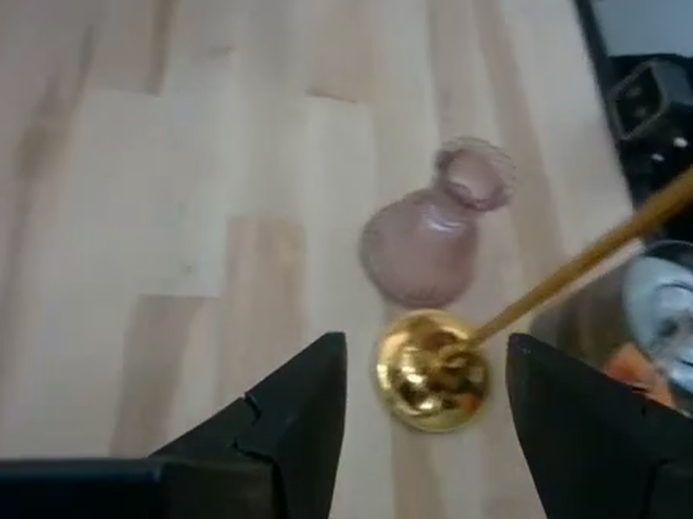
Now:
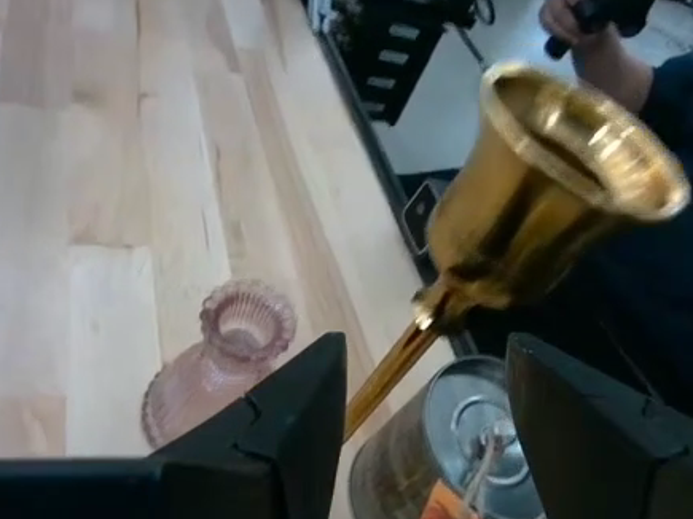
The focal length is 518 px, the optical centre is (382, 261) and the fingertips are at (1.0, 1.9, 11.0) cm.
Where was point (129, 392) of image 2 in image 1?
[351, 228]
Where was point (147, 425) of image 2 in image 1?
[366, 259]
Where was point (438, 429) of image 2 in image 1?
[635, 299]
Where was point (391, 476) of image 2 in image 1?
[577, 333]
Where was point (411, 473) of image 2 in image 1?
[600, 333]
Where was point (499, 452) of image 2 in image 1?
[690, 335]
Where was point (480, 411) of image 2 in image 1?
[677, 294]
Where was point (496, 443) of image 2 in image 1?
[691, 325]
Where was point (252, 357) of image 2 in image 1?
[477, 205]
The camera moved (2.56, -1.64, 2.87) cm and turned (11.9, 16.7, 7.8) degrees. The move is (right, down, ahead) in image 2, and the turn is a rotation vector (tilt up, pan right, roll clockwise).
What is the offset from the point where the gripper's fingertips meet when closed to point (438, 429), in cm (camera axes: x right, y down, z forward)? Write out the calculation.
In image 1: (635, 299)
Lens distortion: small
Without the rotation = (635, 299) rotated by (-11.9, -16.7, -7.8) degrees = (481, 379)
Parallax in y = 379 − 429 = -50 px
Pixels from centre = 379 − 261 = 118 px
Depth = (focal length × move down − pixels from centre × move ahead) ÷ parallax = (518 × (-1.64) − 118 × 2.87) ÷ (-50) = (-849.52 − 338.66) ÷ (-50) = -1188.18 ÷ (-50) = 23.8 cm
Right of the camera = (x − centre x) × depth ÷ focal length = (438 − 382) × 23.8 ÷ 518 = 2.6 cm
Down from the camera = (y − centre y) × depth ÷ focal length = (429 − 261) × 23.8 ÷ 518 = 7.7 cm
Offset = (right, down, depth) − fingertips = (2.6, 7.7, 23.8) − (1.0, 1.9, 11.0) = (1.6, 5.8, 12.8) cm
Between the fingers? no
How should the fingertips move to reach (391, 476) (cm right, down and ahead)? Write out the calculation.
In image 1: (577, 333)
Lens distortion: small
Without the rotation = (577, 333) rotated by (-11.9, -16.7, -7.8) degrees = (437, 422)
Parallax in y = 422 − 476 = -54 px
Pixels from centre = 422 − 261 = 161 px
Depth = (focal length × move down − pixels from centre × move ahead) ÷ parallax = (518 × (-1.64) − 161 × 2.87) ÷ (-54) = (-849.52 − 462.07) ÷ (-54) = -1311.59 ÷ (-54) = 24.3 cm
Right of the camera = (x − centre x) × depth ÷ focal length = (391 − 382) × 24.3 ÷ 518 = 0.4 cm
Down from the camera = (y − centre y) × depth ÷ focal length = (476 − 261) × 24.3 ÷ 518 = 10.1 cm
Offset = (right, down, depth) − fingertips = (0.4, 10.1, 24.3) − (1.0, 1.9, 11.0) = (-0.6, 8.2, 13.3) cm
Between the fingers? no
